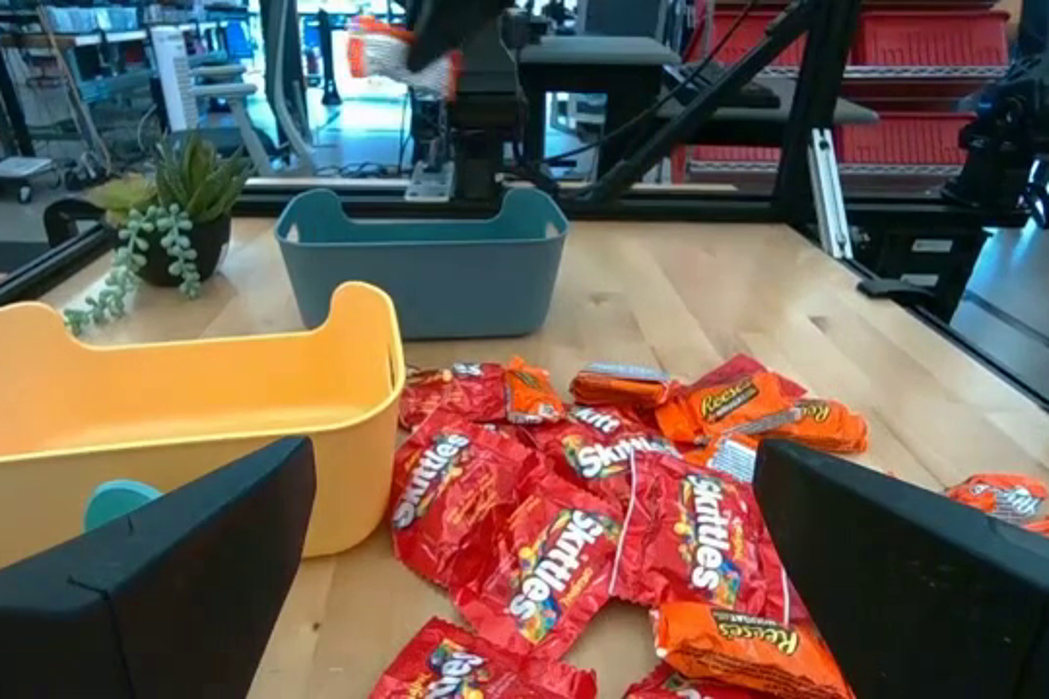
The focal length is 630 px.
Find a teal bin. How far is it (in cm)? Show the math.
Pixel: (465, 272)
Endpoints: (286, 264), (558, 264)
Size in pixels = 558 − 286 = 272 px
Physical size ≈ 18.2 cm
Distance from the camera = focal length × physical size ÷ size in pixels = 630 × 18.2 ÷ 272 = 42.2 cm
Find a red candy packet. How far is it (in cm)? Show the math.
Pixel: (537, 595)
Endpoints: (494, 532), (599, 609)
Size in pixels = √((599 − 494)² + (609 − 532)²) = 130 px
Physical size ≈ 5.4 cm
Distance from the camera = focal length × physical size ÷ size in pixels = 630 × 5.4 ÷ 130 = 26.2 cm
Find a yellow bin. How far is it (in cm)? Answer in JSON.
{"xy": [24, 416], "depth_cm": 32.0}
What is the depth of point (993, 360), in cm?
44.8
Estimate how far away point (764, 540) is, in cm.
27.1
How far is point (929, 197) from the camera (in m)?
0.73
